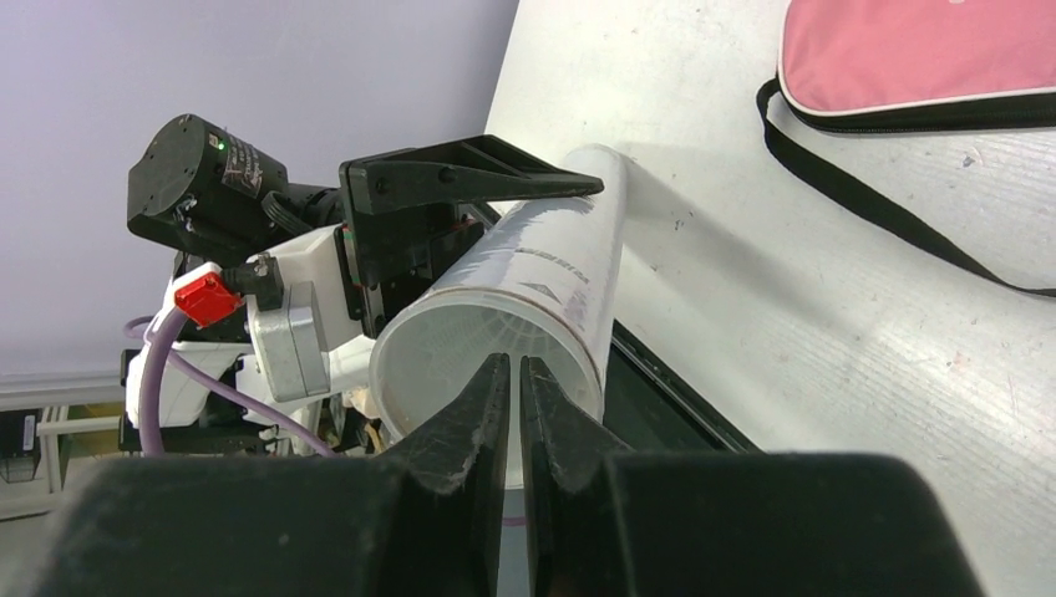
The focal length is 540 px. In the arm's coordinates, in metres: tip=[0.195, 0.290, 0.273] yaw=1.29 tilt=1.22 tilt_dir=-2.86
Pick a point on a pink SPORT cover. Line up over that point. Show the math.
Pink SPORT cover: pixel (878, 55)
Where the gripper would land: (914, 342)
Offset right in the image ≈ -0.006 m
Offset up in the image ≈ 0.167 m
Image right, in the arm's axes = (cos(yaw), sin(yaw)) = (cos(1.29), sin(1.29)) = (0.277, 0.961)
Image up, in the arm's axes = (-sin(yaw), cos(yaw)) = (-0.961, 0.277)
Move = offset right × image right + offset up × image up = -0.006 × (0.277, 0.961) + 0.167 × (-0.961, 0.277) = (-0.162, 0.040) m
Target = tip + move = (0.195, 0.290) + (-0.162, 0.040) = (0.033, 0.330) m
Distance to move = √((-0.162)² + 0.040²) = 0.167 m
Lined up to begin with (within 0.02 m)? 0.167 ≥ 0.02, so no
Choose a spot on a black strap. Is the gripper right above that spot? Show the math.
Black strap: pixel (841, 187)
Where the gripper would land: (914, 342)
Offset right in the image ≈ -0.037 m
Offset up in the image ≈ 0.097 m
Image right, in the arm's axes = (cos(yaw), sin(yaw)) = (cos(1.29), sin(1.29)) = (0.277, 0.961)
Image up, in the arm's axes = (-sin(yaw), cos(yaw)) = (-0.961, 0.277)
Move = offset right × image right + offset up × image up = -0.037 × (0.277, 0.961) + 0.097 × (-0.961, 0.277) = (-0.103, -0.009) m
Target = tip + move = (0.195, 0.290) + (-0.103, -0.009) = (0.092, 0.281) m
Distance to move = √((-0.103)² + (-0.009)²) = 0.103 m
Lined up (within 0.02 m)? 0.103 ≥ 0.02, so no
